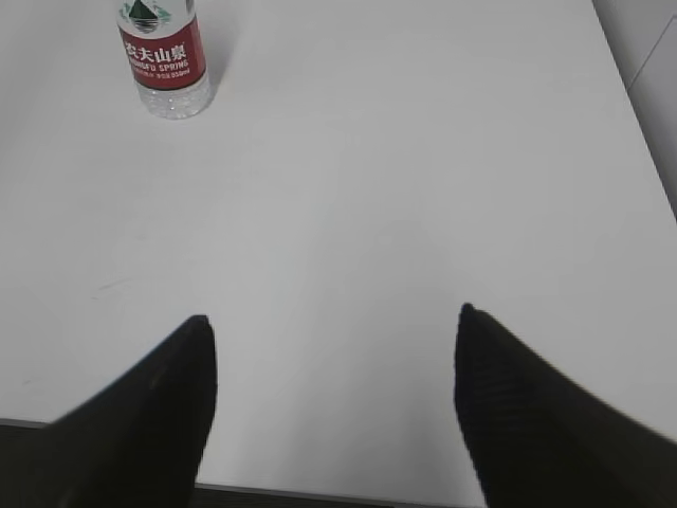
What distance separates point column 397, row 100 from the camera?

517 mm.

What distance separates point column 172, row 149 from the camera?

459 mm.

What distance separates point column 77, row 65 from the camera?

520 mm.

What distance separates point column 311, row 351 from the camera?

354 mm.

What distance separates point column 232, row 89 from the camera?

513 mm.

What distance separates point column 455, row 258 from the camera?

407 mm.

